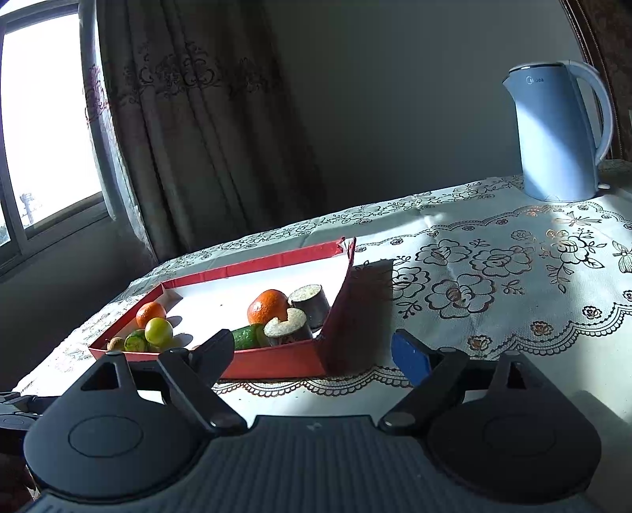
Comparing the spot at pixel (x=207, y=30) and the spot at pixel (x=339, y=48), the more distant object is the spot at pixel (x=339, y=48).
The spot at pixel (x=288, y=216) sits 124.0 centimetres from the camera.
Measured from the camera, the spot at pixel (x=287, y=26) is 110.7 centimetres away.
